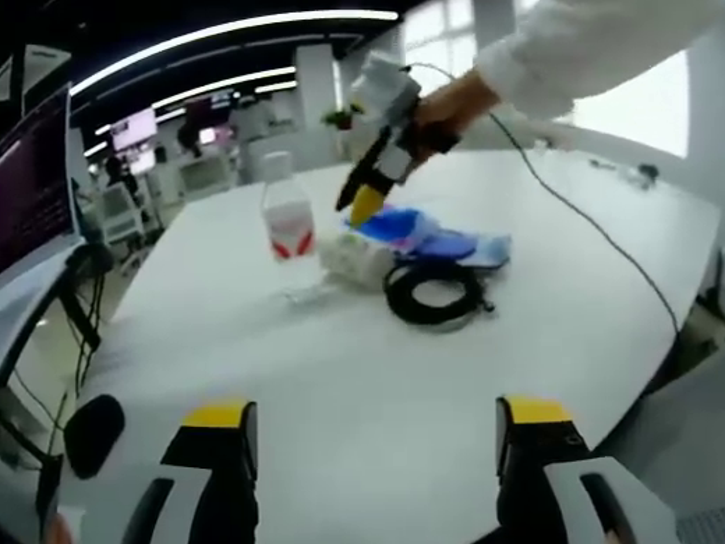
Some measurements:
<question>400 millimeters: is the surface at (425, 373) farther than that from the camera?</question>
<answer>no</answer>
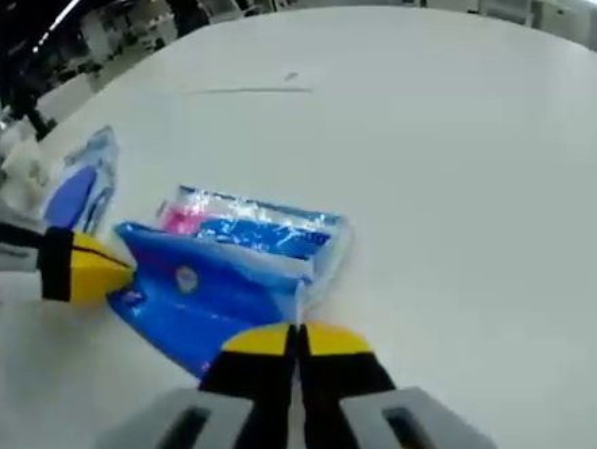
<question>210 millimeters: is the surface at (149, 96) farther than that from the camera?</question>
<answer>yes</answer>
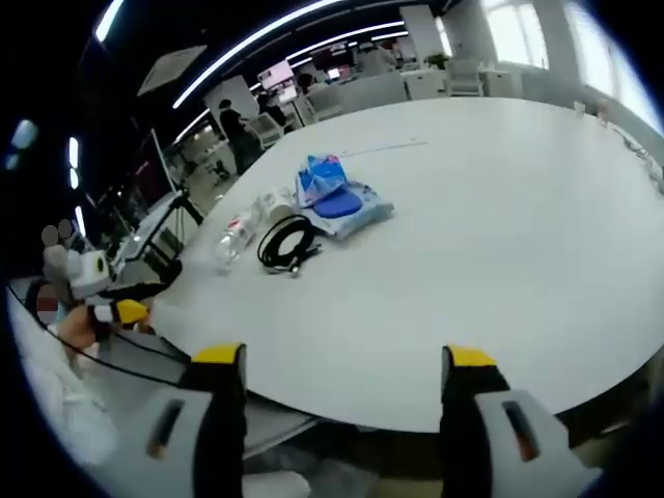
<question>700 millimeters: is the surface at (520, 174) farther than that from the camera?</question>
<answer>no</answer>
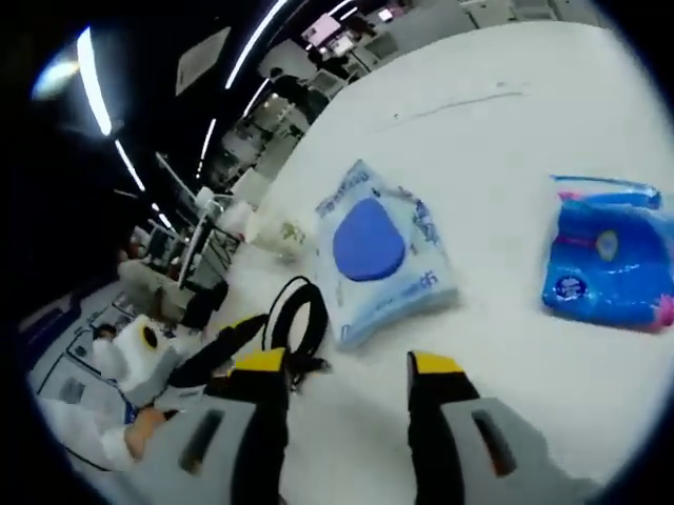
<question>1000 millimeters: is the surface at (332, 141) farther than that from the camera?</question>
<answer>no</answer>
